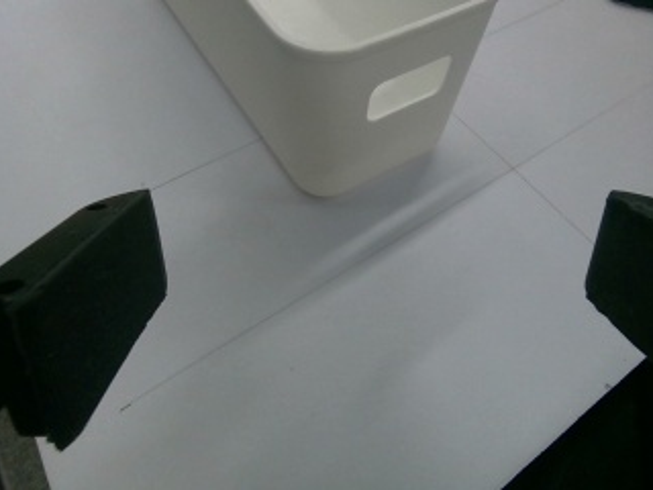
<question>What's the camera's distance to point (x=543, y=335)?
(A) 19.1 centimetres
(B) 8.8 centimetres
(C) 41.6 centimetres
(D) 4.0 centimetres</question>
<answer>A</answer>
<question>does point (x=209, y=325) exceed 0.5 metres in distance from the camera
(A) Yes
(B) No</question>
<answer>B</answer>
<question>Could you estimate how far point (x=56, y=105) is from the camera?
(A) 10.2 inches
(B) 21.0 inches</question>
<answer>A</answer>
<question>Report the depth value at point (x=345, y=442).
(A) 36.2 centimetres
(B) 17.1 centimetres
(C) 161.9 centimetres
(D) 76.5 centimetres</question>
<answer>B</answer>
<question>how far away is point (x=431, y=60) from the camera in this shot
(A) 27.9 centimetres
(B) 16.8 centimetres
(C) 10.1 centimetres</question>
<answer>B</answer>
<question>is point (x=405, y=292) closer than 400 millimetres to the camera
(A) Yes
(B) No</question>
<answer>A</answer>
